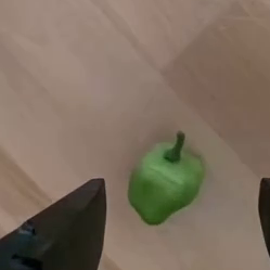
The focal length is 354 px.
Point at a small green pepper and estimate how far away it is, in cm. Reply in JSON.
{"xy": [166, 179], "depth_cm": 14.3}
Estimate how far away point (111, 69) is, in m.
0.17
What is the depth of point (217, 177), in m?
0.16
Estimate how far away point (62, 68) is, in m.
0.17
